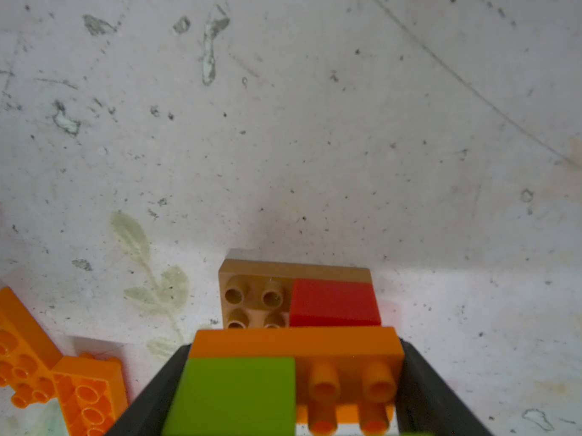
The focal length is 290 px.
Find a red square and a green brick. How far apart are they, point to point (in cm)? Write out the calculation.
Red square: at (333, 303), depth ≈ 10.5 cm
Green brick: at (236, 393), depth ≈ 7.4 cm
Offset in the image plane ≈ 3.2 cm
Depth offset = 10.5 - 7.4 = 3.1 cm
Straight-line distance = √(offset in the image plane² + depth offset²) = √(3.2² + 3.1²) = 4.5 cm
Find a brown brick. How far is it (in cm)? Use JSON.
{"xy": [250, 296], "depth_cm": 12.0}
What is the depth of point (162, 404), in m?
0.07
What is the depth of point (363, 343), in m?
0.09
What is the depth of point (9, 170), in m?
0.12
